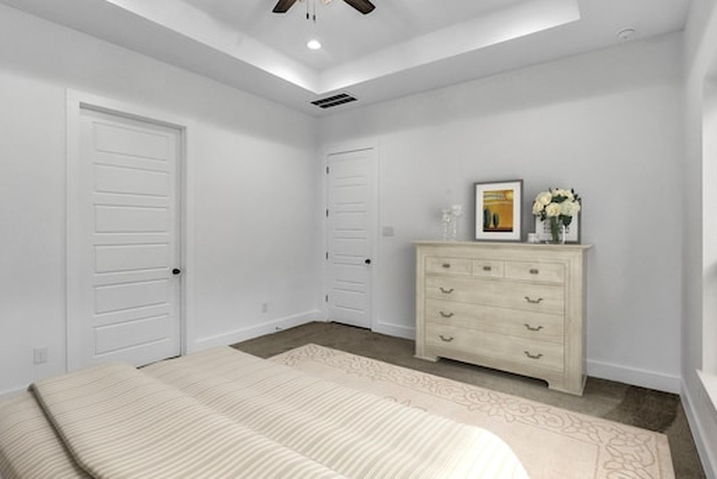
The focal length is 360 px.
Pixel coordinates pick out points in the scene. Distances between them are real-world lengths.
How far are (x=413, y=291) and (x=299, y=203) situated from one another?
6.13 feet

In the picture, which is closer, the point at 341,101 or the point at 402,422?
the point at 402,422

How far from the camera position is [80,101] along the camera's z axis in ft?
9.45

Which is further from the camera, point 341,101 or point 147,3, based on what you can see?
point 341,101

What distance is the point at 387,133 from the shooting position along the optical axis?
4322 millimetres

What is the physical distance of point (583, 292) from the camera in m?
2.84

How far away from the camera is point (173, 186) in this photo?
3.56 metres

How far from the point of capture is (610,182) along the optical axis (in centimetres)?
297

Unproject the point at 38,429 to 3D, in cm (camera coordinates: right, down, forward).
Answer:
(-102, 60, 121)

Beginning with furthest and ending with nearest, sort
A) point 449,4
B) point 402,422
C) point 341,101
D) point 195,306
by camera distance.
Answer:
point 341,101
point 195,306
point 449,4
point 402,422

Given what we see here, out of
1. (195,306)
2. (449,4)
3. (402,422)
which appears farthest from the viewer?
(195,306)

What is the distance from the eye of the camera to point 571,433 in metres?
2.20

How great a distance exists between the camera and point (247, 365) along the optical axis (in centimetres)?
181

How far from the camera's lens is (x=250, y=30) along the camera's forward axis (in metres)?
3.27

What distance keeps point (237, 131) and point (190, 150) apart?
24.5 inches

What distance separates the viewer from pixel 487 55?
312cm

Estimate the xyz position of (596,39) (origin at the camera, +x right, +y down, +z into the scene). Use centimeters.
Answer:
(191, -160, 282)

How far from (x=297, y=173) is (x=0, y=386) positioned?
3290 millimetres

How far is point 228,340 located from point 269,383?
2576 millimetres

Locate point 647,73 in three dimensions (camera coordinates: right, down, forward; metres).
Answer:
(2.29, -1.31, 2.78)

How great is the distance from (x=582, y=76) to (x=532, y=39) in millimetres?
618

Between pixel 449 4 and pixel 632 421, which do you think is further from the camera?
pixel 449 4

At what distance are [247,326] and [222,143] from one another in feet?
6.63
